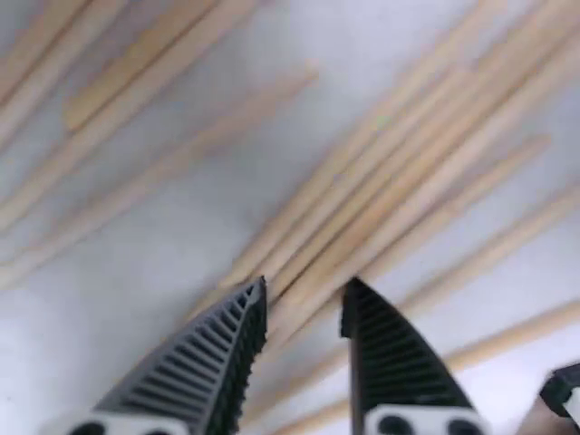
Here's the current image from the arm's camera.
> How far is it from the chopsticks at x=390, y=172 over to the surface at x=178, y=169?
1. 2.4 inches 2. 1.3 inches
1
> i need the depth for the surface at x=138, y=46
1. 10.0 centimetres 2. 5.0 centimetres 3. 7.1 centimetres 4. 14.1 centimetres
1
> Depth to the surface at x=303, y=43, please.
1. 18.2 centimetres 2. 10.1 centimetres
2
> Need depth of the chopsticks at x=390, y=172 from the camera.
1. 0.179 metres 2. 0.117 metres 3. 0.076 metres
2
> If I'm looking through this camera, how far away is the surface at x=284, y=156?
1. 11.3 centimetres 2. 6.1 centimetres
1
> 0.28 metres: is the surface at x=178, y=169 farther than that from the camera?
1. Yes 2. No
2
